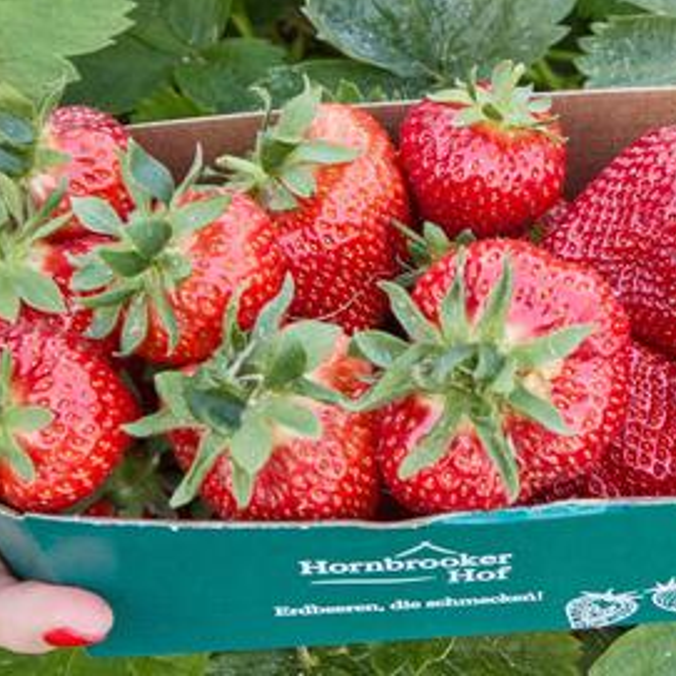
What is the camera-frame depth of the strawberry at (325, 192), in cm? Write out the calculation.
Opposite edges: (274, 109), (382, 324)
True span across the line of sight ≈ 5.2 cm
Apparent span = √((382 - 274)² + (324 - 109)²) = 241 px
Focal length ≈ 2420 px
Distance from the camera = focal length × true span / apparent span = 2420 × 5.2 / 241 = 52.2 cm
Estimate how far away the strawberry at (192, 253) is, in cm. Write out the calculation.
Opposite edges: (199, 147), (198, 362)
True span across the line of sight ≈ 4.4 cm
Apparent span = √((199 - 198)² + (362 - 147)²) = 215 px
Distance from the camera = focal length × true span / apparent span = 2420 × 4.4 / 215 = 49.5 cm
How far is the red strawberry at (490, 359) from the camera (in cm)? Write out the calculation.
Opposite edges: (352, 341), (630, 341)
True span across the line of sight ≈ 5.6 cm
Apparent span = 630 - 352 = 278 px
Distance from the camera = focal length × true span / apparent span = 2420 × 5.6 / 278 = 48.7 cm
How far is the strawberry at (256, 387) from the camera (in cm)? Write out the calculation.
Opposite edges: (126, 430), (374, 430)
True span across the line of sight ≈ 4.9 cm
Apparent span = 374 - 126 = 248 px
Distance from the camera = focal length × true span / apparent span = 2420 × 4.9 / 248 = 47.8 cm
